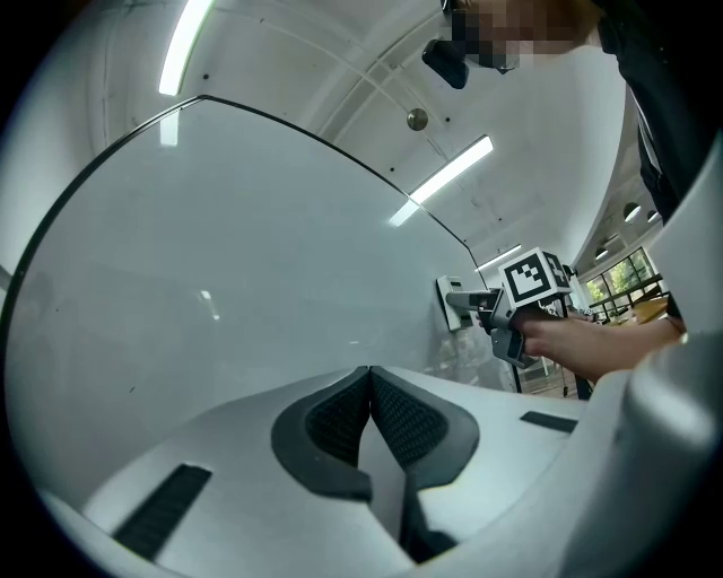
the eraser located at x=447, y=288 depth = 31.9 centimeters
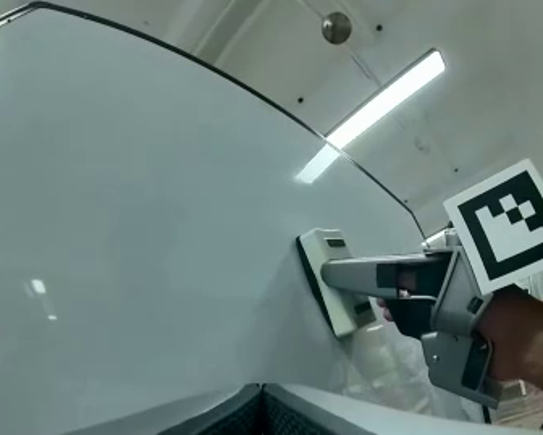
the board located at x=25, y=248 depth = 9.8 centimeters
